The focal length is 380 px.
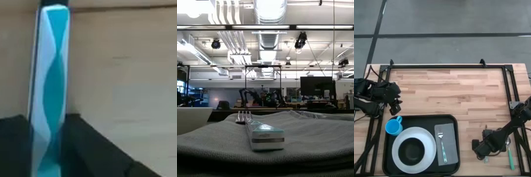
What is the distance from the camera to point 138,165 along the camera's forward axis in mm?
78

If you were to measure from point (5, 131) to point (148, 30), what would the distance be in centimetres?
4.4

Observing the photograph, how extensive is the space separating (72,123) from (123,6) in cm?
3.2

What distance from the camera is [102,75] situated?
101mm

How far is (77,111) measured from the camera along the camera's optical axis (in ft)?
0.341

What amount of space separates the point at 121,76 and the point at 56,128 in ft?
0.071

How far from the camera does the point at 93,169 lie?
75 millimetres

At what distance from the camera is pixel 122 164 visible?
0.078 metres

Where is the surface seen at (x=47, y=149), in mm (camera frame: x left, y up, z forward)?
(11, -17, 104)

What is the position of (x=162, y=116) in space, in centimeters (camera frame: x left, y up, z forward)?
(-1.9, -0.8, 11.0)

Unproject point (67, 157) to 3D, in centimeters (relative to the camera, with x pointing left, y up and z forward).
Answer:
(0.5, -1.6, 9.0)

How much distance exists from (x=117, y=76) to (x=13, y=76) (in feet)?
0.089

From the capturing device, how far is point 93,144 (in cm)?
8.7

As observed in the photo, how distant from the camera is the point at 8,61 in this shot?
92 millimetres

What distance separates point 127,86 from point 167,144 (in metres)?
0.023

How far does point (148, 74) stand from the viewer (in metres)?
0.104

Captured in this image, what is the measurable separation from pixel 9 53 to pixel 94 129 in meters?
0.028

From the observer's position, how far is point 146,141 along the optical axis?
0.112 metres
